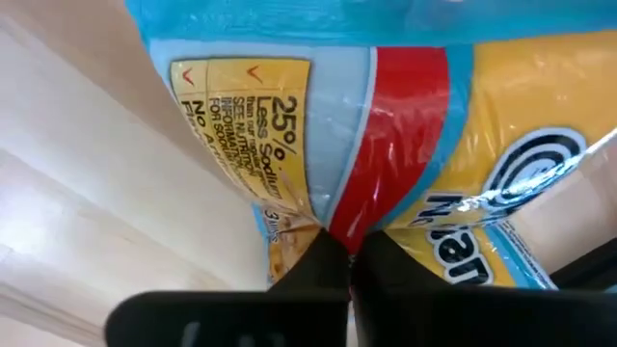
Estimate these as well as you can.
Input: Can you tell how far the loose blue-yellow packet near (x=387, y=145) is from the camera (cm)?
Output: 7.0 centimeters.
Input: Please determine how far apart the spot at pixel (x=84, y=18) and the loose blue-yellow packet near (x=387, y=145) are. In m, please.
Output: 0.104 meters.
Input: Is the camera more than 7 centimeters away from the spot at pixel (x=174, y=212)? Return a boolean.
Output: True
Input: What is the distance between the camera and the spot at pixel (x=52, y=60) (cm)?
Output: 10.2 centimeters.
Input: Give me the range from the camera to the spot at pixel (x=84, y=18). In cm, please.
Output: 9.8 centimeters.
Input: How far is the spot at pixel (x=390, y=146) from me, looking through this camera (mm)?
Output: 71 millimeters.
